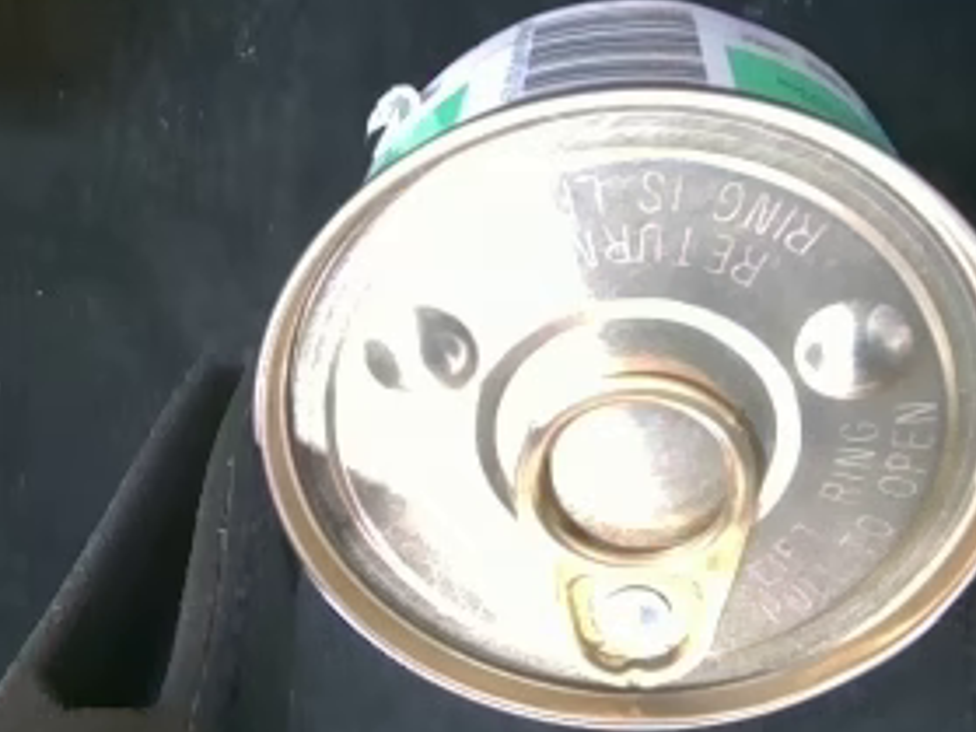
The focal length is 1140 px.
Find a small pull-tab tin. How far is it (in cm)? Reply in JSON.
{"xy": [634, 495], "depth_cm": 10.1}
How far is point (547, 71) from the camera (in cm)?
9.3
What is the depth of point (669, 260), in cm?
9.4
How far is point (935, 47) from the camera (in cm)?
10.4
